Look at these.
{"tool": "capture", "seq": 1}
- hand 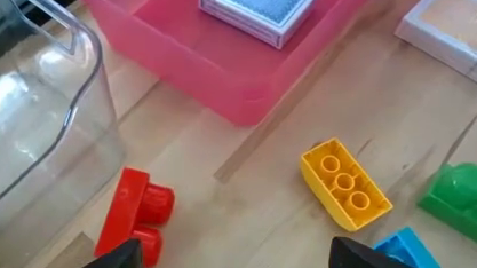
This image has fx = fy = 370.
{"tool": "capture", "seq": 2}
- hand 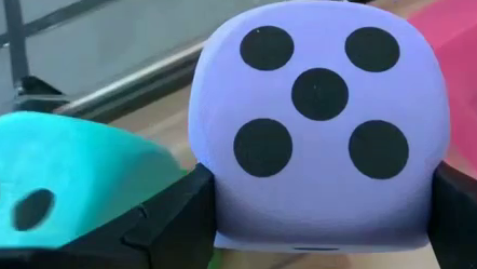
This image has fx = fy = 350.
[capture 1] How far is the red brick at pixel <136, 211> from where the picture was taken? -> Measured from the camera, the red brick at pixel <136, 211> is 244 mm away.
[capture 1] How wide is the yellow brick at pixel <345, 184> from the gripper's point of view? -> The width of the yellow brick at pixel <345, 184> is 38 mm.
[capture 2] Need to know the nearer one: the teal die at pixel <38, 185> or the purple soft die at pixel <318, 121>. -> In the depth comparison of the teal die at pixel <38, 185> and the purple soft die at pixel <318, 121>, the closer one is the purple soft die.
